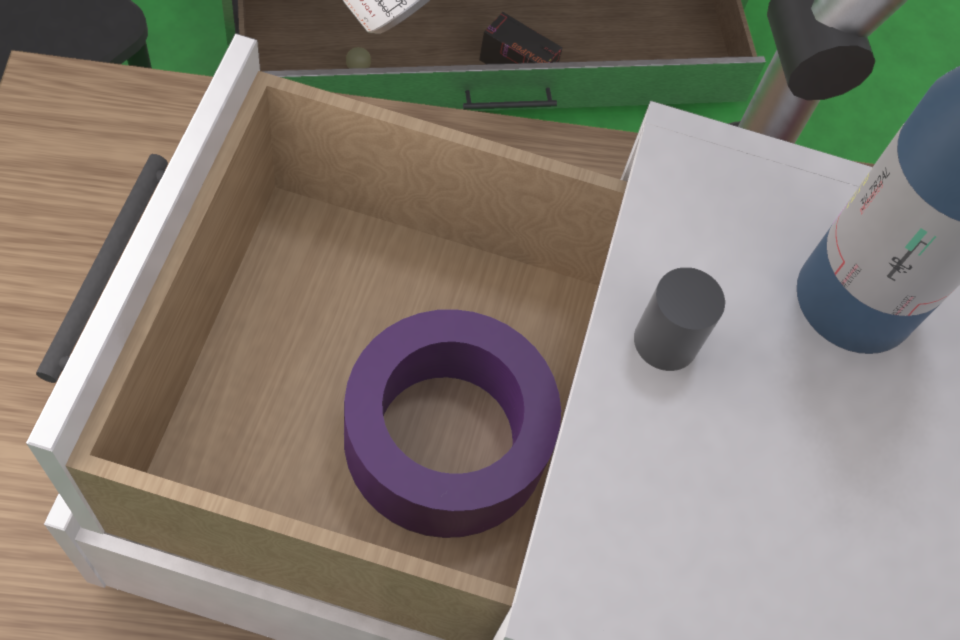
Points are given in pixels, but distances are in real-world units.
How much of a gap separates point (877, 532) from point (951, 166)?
0.170 metres

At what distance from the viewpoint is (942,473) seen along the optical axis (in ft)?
1.734

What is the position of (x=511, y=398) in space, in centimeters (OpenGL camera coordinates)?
(1.8, -4.4, -64.9)

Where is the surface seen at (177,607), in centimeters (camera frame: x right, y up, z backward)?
(-19.3, -18.3, -74.2)

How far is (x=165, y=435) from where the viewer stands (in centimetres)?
64.3

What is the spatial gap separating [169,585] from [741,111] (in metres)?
1.595

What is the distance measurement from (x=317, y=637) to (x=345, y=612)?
0.193 feet

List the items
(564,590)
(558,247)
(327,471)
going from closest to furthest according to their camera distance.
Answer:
(564,590) < (327,471) < (558,247)

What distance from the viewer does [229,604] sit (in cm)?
68.9

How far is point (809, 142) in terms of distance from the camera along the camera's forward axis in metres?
2.036

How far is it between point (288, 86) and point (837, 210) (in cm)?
29.9

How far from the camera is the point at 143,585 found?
2.335ft

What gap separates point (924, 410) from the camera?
0.542 m

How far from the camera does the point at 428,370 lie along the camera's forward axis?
66.4cm

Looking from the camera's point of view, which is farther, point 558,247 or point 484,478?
point 558,247

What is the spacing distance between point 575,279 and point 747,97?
1.422m

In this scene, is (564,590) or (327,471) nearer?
(564,590)

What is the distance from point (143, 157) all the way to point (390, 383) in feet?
1.278

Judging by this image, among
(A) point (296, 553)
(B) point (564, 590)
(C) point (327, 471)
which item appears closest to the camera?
(B) point (564, 590)

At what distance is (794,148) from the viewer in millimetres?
604

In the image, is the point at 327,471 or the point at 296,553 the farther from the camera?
the point at 327,471

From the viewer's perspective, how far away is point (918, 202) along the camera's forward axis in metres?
0.457

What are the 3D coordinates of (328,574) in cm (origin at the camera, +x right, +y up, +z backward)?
(-7.3, -12.3, -56.3)
